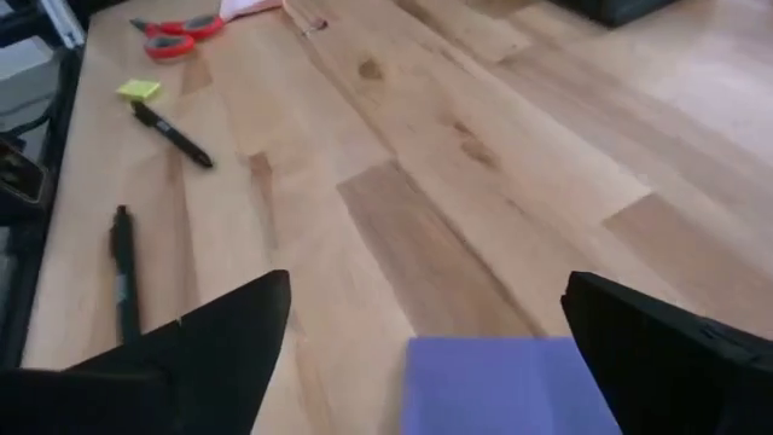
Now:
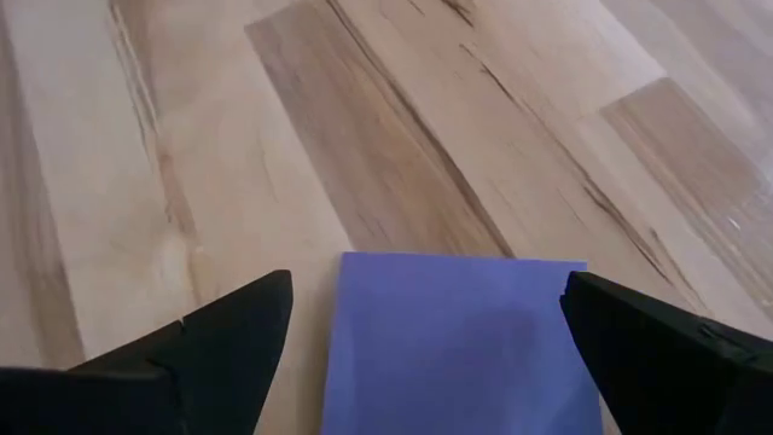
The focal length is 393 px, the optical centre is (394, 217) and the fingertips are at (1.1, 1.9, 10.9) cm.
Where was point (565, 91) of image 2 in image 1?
[573, 210]
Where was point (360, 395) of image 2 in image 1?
out of view
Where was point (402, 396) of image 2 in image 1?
out of view
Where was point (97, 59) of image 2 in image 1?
[239, 211]
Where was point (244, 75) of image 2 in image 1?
[335, 217]
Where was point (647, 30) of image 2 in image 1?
[632, 162]
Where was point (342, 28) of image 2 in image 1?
[403, 182]
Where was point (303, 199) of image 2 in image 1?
[379, 302]
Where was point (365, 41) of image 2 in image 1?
[419, 189]
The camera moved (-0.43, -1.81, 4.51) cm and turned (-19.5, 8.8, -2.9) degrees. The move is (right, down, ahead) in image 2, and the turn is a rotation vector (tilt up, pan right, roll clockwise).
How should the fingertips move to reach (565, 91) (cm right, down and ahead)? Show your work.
In image 1: (573, 210)
Lens distortion: small
Without the rotation = (573, 210) rotated by (19.5, -8.8, 2.9) degrees = (516, 82)
Parallax in x = 516 - 565 = -49 px
Pixels from centre = 516 - 394 = 122 px
Depth = (focal length * move right - pixels from centre * move ahead) / parallax = (393 * (-0.43) - 122 * 4.51) / (-49) = (-168.99 - 550.22) / (-49) = -719.21 / (-49) = 14.7 cm
Right of the camera = (x - centre x) * depth / focal length = (565 - 394) * 14.7 / 393 = 6.4 cm
Down from the camera = (y - centre y) * depth / focal length = (91 - 217) * 14.7 / 393 = -4.7 cm
From the fingertips = (right, down, depth) - fingertips = (6.4, -4.7, 14.7) - (1.1, 1.9, 10.9) = (5.3, -6.6, 3.8) cm
Is that point where the fingertips would close? no
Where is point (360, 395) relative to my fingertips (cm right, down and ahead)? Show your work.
In image 1: out of view, so can't triangulate
Depth ~ 11.0 cm
Right of the camera = (x - centre x) * depth / focal length = (360 - 394) * 11.0 / 393 = -1.0 cm
Down from the camera = (y - centre y) * depth / focal length = (395 - 217) * 11.0 / 393 = 5.0 cm
From the fingertips = (right, down, depth) - fingertips = (-1.0, 5.0, 11.0) - (1.1, 1.9, 10.9) = (-2.1, 3.1, 0.1) cm
Is that point where the fingertips would close? no
